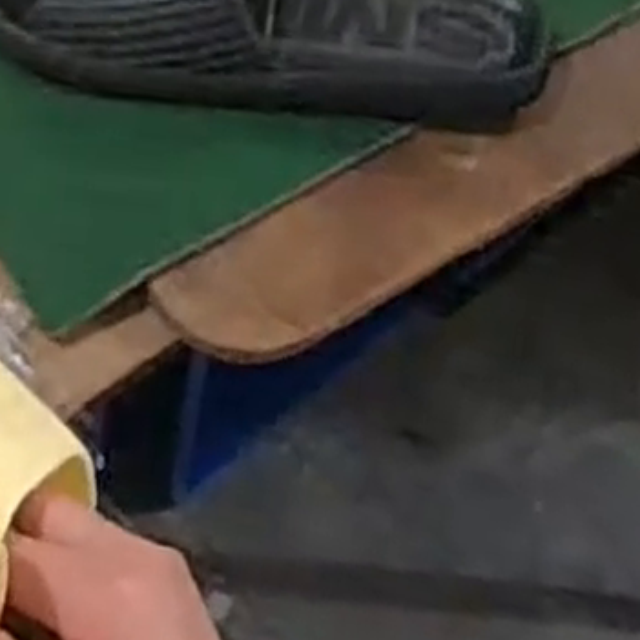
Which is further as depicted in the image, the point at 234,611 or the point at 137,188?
the point at 234,611

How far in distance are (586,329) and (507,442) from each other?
5.02 inches

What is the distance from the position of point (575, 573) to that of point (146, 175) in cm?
85.7

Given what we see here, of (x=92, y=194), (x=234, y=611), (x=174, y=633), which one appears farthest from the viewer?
(x=234, y=611)

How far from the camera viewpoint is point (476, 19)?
2.187 feet

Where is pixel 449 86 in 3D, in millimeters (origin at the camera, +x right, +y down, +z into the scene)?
(60, -109, 659)

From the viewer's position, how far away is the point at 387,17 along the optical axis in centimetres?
66.2

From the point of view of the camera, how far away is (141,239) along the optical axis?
0.633 meters

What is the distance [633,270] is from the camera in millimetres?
1343

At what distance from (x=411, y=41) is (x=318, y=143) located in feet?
0.216

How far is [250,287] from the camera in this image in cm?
61.0

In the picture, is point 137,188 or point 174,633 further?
point 137,188

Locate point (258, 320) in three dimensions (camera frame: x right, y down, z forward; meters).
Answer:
(-0.027, 0.000, 0.606)

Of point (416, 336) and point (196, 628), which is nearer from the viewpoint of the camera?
point (196, 628)

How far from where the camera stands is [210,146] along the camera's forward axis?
2.089ft

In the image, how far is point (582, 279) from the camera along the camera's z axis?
133.6cm

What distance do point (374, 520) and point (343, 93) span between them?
0.726 meters

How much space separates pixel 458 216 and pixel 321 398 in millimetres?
654

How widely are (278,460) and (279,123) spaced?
0.667 m

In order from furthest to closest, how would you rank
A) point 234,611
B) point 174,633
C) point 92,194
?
point 234,611
point 92,194
point 174,633

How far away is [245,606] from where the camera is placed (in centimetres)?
128.2

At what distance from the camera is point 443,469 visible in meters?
1.337

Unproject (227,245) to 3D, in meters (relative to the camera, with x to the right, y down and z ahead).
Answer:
(-0.040, -0.032, 0.612)
